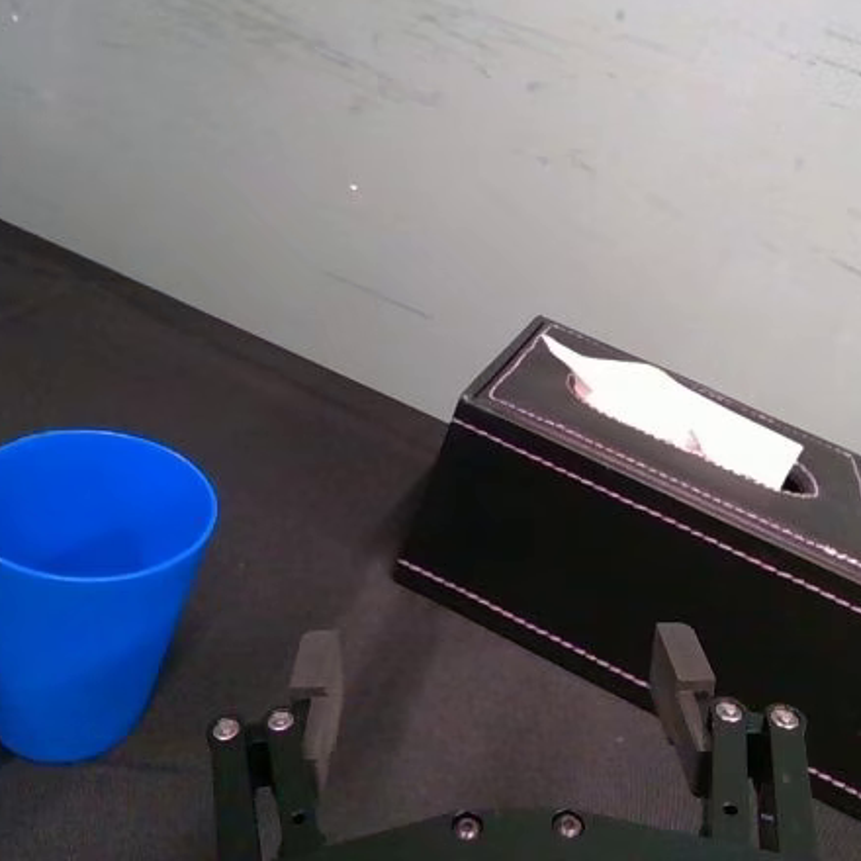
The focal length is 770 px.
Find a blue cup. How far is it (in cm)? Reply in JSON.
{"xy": [85, 527], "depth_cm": 24.0}
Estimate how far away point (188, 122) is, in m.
0.736
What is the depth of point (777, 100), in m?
0.569
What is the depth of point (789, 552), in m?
0.271
